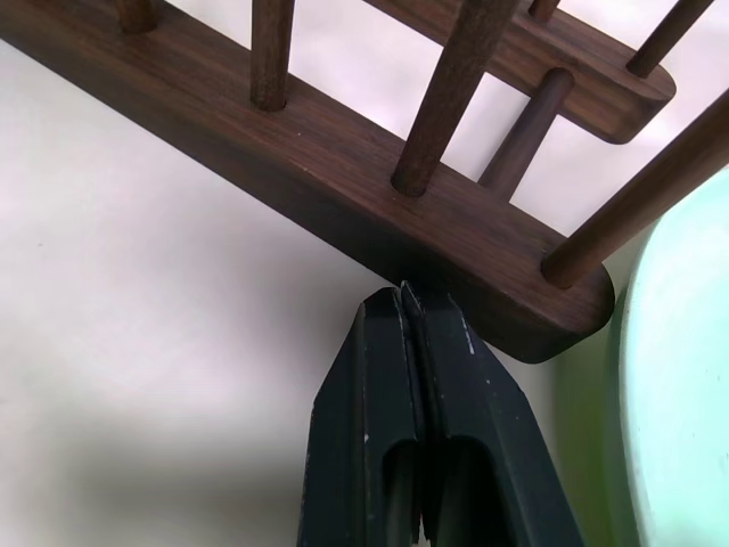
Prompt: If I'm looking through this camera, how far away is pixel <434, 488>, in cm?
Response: approximately 6.2 centimetres

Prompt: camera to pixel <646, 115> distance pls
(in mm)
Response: approximately 166 millimetres

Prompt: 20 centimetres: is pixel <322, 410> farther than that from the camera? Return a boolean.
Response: false

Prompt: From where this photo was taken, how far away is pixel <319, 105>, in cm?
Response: approximately 11.1 centimetres

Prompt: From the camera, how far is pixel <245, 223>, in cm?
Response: approximately 11.9 centimetres

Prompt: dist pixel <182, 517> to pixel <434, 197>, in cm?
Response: approximately 8.3 centimetres

